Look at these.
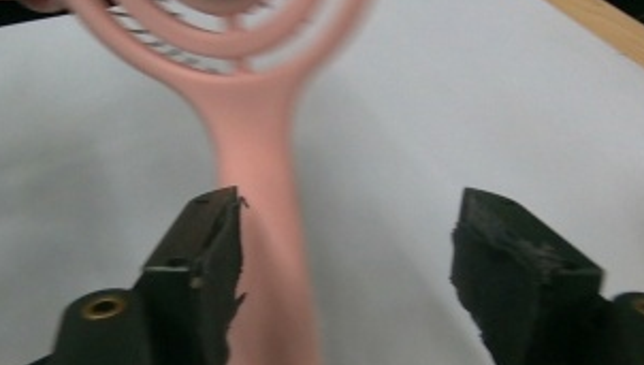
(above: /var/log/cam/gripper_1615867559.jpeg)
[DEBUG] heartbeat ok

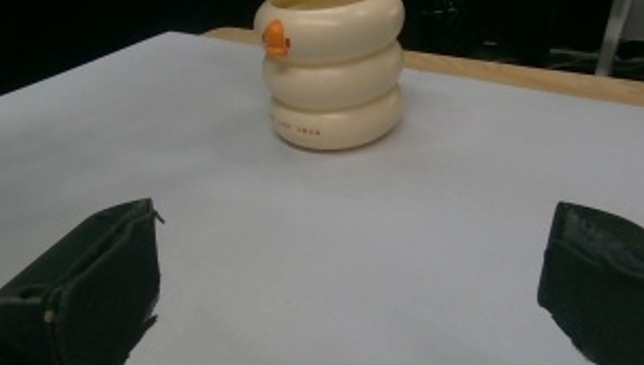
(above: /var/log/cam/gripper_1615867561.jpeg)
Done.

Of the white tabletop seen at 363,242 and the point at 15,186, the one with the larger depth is the point at 15,186.
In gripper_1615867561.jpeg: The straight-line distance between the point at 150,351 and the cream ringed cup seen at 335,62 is 7.9 inches.
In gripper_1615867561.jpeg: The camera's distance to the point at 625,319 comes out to 2.8 inches.
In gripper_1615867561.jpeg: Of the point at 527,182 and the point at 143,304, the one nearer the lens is the point at 143,304.
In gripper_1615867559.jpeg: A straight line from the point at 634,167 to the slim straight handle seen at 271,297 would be 10.5 inches long.
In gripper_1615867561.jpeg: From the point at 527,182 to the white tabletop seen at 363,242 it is 4.4 inches.
